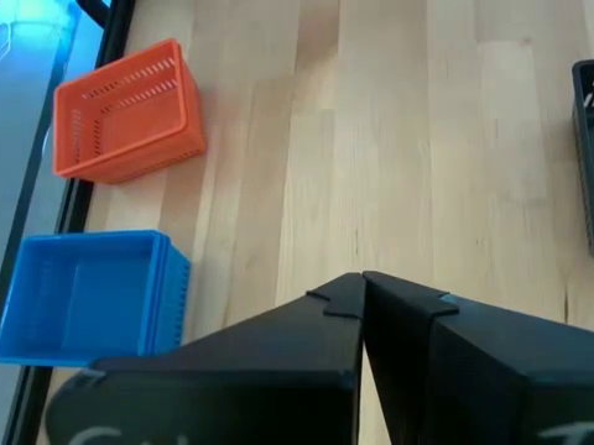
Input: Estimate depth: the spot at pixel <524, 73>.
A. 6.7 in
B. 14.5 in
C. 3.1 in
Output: B
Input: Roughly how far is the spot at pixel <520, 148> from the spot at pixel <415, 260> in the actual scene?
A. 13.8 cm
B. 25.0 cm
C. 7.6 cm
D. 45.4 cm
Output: A
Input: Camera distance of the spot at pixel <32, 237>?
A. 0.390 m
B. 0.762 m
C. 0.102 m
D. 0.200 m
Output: A
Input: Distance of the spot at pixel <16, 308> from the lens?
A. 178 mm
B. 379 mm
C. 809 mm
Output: B
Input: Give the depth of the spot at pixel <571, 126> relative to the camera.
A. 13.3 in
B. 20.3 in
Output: A
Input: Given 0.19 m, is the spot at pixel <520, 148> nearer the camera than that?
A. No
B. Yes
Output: A
